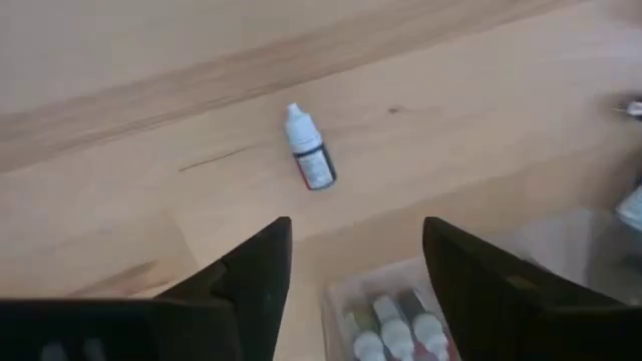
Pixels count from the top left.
Question: Depth of pixel (479,265) from the viewer? In centimeters, please.
Answer: Estimated at 7.0cm.

Question: How far are pixel (206,54) and pixel (81,67) from each other? In centimeters, please.
Answer: Approximately 5.9cm.

Question: Next: depth of pixel (132,70) minus depth of pixel (466,286). In centimeters, please.
Answer: Depth difference is 8.5cm.

Question: How far from the camera would you say pixel (81,67) is? In centimeters, please.
Answer: Looks like 15.6cm.

